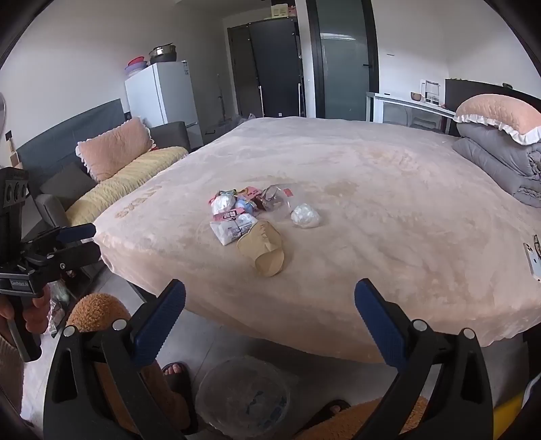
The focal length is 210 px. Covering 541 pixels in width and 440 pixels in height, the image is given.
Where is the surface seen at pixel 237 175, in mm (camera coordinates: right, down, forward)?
(-94, -153, 626)

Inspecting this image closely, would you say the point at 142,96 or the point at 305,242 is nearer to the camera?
the point at 305,242

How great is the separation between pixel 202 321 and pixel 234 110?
3.643 metres

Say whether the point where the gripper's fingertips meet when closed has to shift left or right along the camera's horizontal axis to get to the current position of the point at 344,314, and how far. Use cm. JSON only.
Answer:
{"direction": "right", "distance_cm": 10.4}

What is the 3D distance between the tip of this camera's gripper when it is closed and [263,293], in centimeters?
17.3

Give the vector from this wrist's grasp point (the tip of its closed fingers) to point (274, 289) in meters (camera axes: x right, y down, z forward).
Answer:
(0.008, 0.057, 0.160)

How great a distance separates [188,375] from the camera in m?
0.553

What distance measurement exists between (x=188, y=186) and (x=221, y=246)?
12.78 inches

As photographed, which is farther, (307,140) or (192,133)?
(192,133)

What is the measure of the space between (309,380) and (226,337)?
337 mm

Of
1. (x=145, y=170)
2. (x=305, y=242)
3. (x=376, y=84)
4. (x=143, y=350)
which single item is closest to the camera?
(x=143, y=350)

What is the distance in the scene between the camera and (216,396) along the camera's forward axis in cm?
45.3

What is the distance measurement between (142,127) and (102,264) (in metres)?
1.225

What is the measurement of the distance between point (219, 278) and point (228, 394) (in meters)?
0.480

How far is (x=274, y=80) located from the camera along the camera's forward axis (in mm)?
1789

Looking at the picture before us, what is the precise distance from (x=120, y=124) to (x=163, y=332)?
7.270ft

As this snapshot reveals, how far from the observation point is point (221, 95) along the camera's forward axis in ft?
9.619

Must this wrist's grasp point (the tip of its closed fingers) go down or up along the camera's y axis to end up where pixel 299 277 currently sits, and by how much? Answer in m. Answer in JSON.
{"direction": "down", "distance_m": 0.043}

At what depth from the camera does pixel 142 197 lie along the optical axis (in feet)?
1.938

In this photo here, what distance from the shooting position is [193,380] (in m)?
0.543

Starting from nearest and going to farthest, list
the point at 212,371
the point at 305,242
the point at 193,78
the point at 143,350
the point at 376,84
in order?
the point at 143,350 → the point at 305,242 → the point at 212,371 → the point at 376,84 → the point at 193,78

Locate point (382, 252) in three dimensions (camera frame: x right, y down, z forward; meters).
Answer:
(0.198, 0.048, 0.318)

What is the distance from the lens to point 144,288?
0.501 metres

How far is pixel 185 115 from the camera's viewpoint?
1.735m

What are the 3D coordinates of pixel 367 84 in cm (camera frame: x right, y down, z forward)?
(104.4, -147.5, 163.7)

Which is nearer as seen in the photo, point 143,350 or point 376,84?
point 143,350

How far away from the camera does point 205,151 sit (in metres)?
0.893
